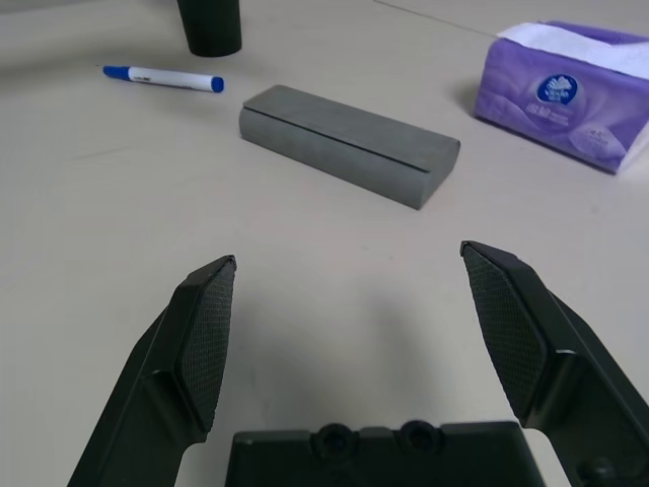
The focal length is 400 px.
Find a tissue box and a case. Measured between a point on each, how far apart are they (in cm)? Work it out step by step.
Tissue box: pixel (568, 90), depth ≈ 28.0 cm
Case: pixel (350, 140), depth ≈ 27.1 cm
Offset across the image ≈ 16.1 cm
Depth offset = 28.0 - 27.1 = 0.9 cm
Total distance = √(offset across the image² + depth offset²) = √(16.1² + 0.9²) = 16.1 cm
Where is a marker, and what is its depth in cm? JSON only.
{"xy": [161, 78], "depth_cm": 39.4}
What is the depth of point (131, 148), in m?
0.316
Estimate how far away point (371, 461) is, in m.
0.060
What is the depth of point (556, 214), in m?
0.258
